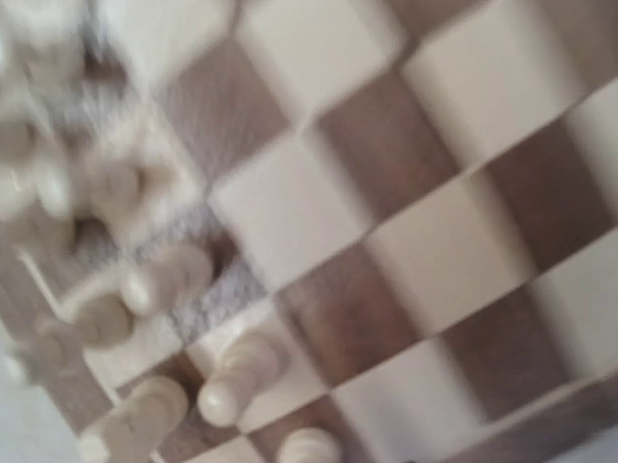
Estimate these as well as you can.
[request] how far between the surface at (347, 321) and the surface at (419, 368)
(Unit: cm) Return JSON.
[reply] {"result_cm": 2}
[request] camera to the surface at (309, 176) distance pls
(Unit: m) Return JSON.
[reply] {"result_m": 0.12}
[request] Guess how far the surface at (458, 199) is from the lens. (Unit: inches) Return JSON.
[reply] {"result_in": 5}
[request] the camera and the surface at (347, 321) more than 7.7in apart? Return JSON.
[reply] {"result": false}
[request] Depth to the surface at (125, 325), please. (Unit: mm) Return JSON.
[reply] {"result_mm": 138}
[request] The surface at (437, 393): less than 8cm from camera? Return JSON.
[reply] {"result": false}
